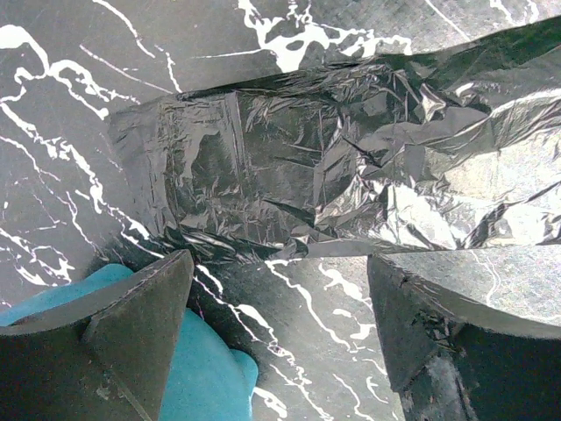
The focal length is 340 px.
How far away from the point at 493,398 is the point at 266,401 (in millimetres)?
259

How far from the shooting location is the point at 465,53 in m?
0.16

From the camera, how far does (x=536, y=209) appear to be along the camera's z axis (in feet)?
0.59

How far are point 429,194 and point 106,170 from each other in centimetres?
20.4

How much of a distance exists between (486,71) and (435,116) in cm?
2.9

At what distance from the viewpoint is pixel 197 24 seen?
18.1 cm

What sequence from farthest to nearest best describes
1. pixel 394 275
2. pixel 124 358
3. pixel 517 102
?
pixel 517 102 → pixel 394 275 → pixel 124 358

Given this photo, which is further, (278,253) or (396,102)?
(278,253)

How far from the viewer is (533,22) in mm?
150

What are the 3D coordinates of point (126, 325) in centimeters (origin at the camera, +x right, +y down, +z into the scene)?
(-3.9, 2.8, 8.4)

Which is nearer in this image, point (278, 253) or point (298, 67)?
point (298, 67)

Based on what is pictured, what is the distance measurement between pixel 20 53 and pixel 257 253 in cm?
19.3

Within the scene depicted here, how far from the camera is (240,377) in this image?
0.24m

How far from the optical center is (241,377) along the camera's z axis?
23.8 cm

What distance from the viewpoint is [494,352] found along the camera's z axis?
59 millimetres

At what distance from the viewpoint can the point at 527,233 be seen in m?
0.18

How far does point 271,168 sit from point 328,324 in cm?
11.7

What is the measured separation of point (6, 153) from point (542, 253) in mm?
351

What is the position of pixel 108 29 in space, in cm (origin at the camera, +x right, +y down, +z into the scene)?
(-9.8, -10.5, 19.2)

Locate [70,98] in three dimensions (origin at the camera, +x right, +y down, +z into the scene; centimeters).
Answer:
(-13.4, -7.3, 21.4)

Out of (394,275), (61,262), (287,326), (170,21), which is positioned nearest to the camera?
(394,275)

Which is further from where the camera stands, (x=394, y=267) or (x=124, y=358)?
(x=394, y=267)

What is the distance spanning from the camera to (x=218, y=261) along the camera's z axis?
0.23 metres
